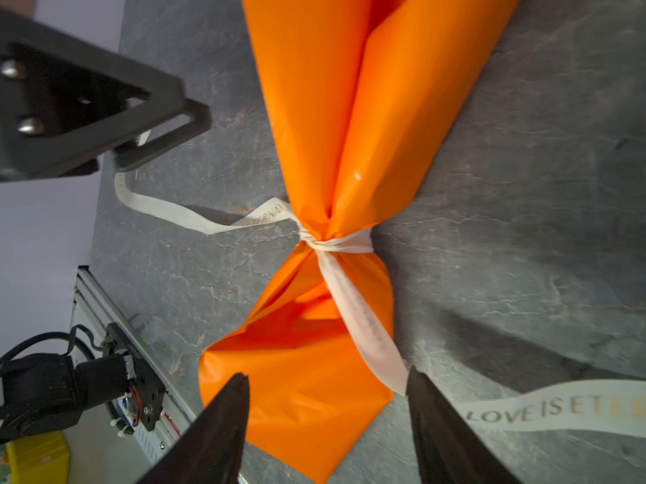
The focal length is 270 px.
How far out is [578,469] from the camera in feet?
0.483

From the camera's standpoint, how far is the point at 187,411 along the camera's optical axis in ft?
1.203

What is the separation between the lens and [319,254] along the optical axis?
17.6 centimetres

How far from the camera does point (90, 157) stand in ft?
0.442

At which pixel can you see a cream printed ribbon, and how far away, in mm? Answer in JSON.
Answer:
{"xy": [339, 245], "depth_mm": 175}

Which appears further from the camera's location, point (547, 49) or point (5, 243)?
point (5, 243)

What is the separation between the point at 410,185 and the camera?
0.563 feet

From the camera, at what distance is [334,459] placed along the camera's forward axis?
0.209 meters

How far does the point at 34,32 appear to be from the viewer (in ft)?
0.376

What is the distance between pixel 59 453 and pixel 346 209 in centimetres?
86.3

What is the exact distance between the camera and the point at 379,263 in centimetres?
19.3

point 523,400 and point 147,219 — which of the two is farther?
point 147,219

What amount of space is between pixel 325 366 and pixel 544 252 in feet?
0.488

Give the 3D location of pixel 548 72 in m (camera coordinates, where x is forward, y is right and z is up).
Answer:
(0.152, 0.131, 0.092)

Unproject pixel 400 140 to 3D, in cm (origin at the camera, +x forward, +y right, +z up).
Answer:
(13.3, 3.9, 4.7)

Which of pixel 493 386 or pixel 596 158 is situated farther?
pixel 493 386

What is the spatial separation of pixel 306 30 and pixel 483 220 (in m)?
0.144

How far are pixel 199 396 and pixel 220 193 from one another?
0.240 meters
